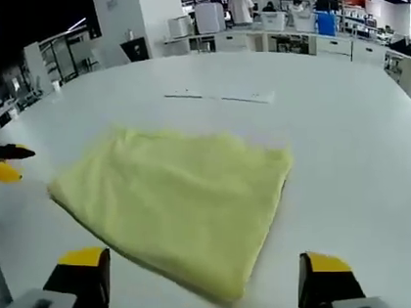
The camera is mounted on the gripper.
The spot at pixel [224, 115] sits 411mm from the camera.
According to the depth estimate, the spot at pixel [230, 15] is 3505mm from the camera.
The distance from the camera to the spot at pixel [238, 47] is 2053mm.
